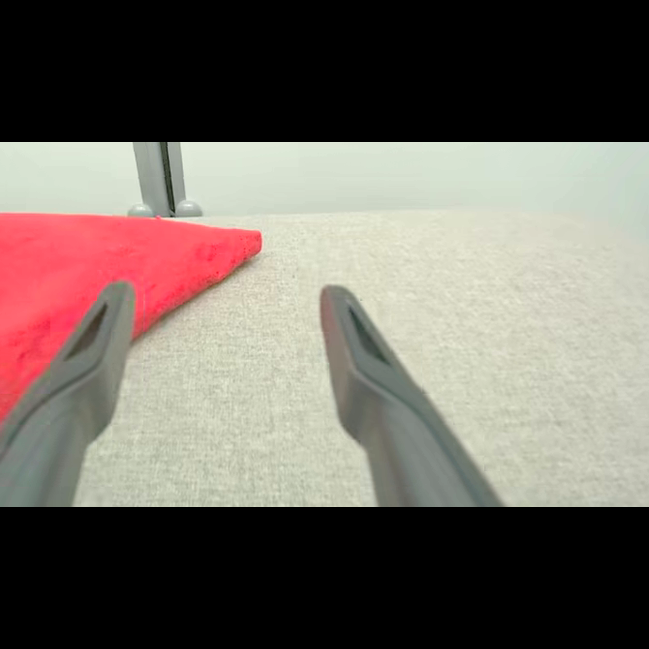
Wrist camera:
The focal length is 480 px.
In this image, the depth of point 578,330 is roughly 28.3 cm.
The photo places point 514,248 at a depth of 35.9 cm.
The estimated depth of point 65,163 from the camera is 59.5 cm.
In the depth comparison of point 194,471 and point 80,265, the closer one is point 194,471.
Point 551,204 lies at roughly 72.2 cm from the camera.
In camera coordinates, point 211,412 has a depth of 21.0 cm.
